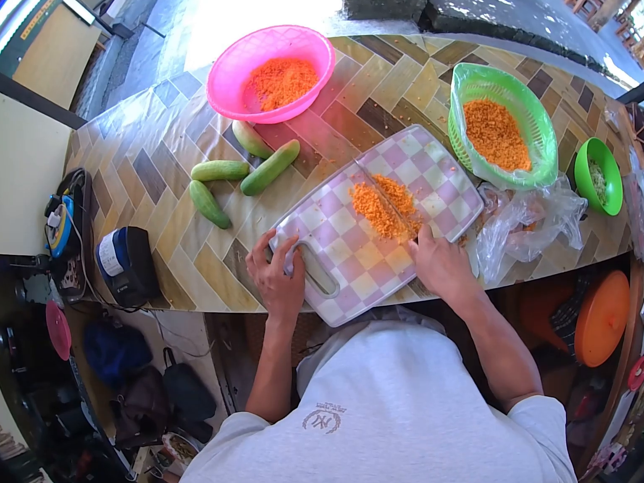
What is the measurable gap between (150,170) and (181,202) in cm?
14.1

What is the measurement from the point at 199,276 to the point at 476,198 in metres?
0.542

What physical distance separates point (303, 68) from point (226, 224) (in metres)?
0.360

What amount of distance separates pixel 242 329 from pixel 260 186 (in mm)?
586

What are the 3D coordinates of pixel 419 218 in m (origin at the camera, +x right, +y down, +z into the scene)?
(0.165, -0.039, 0.416)

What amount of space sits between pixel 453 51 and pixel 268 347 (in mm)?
749

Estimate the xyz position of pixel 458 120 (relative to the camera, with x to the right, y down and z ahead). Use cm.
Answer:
(20.0, -17.7, 31.1)

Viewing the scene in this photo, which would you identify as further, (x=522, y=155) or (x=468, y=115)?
(x=468, y=115)

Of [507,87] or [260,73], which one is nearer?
[507,87]

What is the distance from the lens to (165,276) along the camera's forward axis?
47.2 cm

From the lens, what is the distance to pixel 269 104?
0.462m

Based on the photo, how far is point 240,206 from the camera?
18.27 inches

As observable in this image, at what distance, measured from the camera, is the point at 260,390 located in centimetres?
39.2

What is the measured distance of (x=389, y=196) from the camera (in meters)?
0.423

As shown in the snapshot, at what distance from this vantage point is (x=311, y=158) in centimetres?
45.6

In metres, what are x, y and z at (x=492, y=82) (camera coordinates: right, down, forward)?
(0.320, -0.298, 0.337)

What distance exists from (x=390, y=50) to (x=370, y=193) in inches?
14.20

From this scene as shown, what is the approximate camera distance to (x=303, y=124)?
0.464 metres

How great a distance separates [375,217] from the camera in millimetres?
424

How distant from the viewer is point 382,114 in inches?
17.67
